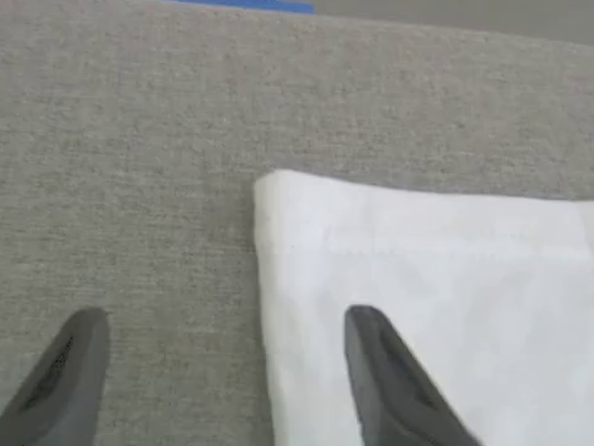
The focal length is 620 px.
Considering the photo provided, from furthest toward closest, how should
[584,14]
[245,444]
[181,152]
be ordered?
[584,14] → [181,152] → [245,444]

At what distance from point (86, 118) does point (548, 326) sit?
4.89 inches

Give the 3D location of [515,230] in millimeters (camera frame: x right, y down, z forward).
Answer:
(54, 2, 164)

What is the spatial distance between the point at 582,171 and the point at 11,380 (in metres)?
0.16

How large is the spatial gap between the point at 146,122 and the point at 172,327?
2.11 inches

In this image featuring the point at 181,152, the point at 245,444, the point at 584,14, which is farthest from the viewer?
the point at 584,14

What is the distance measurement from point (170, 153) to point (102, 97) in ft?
0.08

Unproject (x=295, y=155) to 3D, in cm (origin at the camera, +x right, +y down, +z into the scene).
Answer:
(-0.1, -1.7, 16.2)

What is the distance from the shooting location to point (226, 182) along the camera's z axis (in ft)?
0.51

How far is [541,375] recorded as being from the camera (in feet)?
0.50

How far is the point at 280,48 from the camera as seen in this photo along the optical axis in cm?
17.7

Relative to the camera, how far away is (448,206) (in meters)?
0.16

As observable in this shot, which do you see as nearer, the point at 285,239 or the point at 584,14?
the point at 285,239

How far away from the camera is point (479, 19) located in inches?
25.53

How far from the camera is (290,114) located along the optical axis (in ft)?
0.55

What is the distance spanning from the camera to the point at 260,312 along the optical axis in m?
0.14

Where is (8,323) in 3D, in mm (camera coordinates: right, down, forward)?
(-65, 22, 131)

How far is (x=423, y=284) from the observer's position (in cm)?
15.3

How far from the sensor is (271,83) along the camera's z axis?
6.71 inches

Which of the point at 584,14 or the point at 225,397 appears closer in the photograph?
the point at 225,397

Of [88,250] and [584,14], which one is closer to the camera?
[88,250]

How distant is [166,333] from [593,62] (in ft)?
0.50

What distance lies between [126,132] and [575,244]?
0.12 metres
